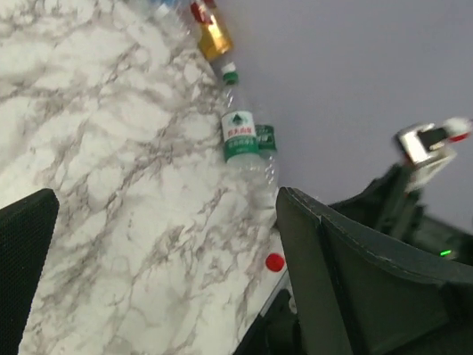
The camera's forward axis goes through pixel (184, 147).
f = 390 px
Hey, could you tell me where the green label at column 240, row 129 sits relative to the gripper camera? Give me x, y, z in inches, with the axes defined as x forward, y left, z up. (28.9, -4.2, 1.3)
